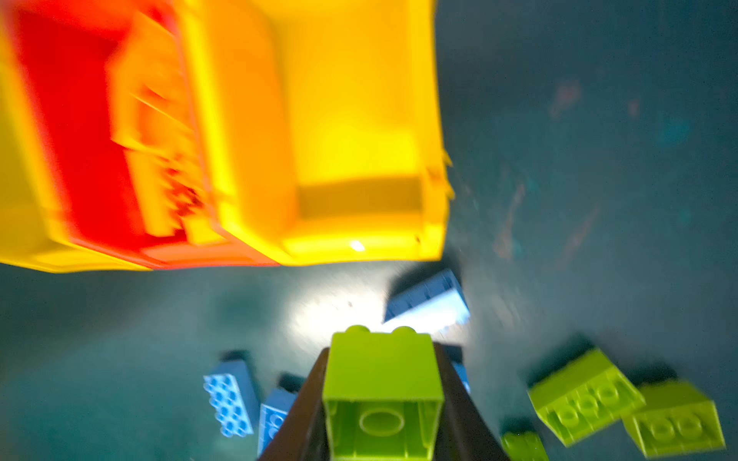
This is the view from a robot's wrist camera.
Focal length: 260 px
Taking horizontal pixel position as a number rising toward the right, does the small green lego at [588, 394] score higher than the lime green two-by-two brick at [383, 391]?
Yes
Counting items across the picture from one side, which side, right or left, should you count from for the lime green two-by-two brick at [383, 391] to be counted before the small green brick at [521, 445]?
Left
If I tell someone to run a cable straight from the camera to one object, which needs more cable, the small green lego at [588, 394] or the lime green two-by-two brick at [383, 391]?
The small green lego
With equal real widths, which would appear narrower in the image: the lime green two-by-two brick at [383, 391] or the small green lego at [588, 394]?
The small green lego
